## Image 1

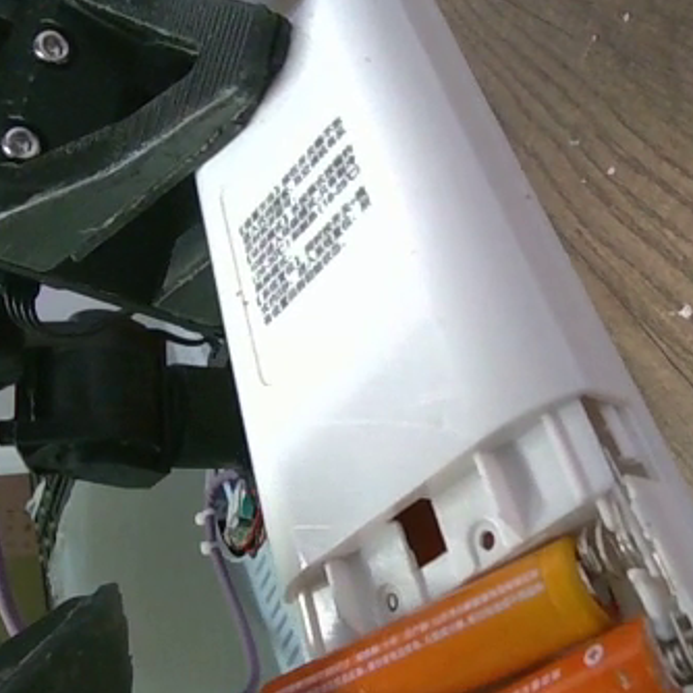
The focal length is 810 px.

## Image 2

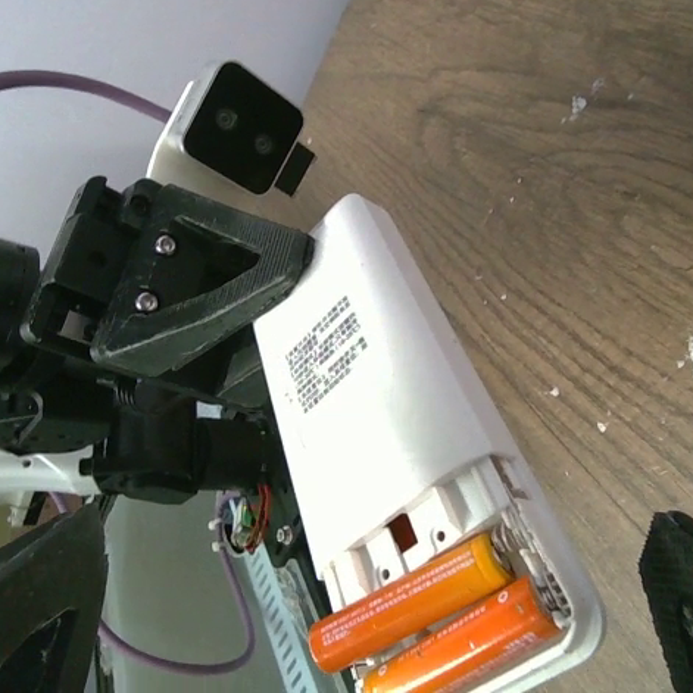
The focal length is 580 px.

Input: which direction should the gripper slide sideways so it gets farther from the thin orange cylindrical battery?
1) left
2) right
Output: 1) left
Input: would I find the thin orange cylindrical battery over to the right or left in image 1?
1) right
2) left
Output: 1) right
